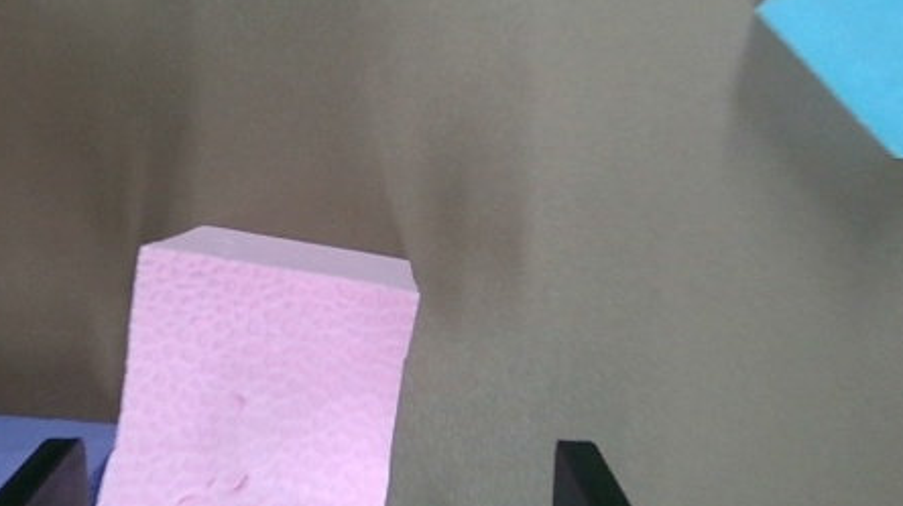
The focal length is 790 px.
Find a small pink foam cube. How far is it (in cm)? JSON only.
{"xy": [259, 391], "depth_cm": 15.1}
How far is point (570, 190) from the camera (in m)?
0.222
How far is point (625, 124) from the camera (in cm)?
22.2
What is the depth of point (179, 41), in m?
0.222
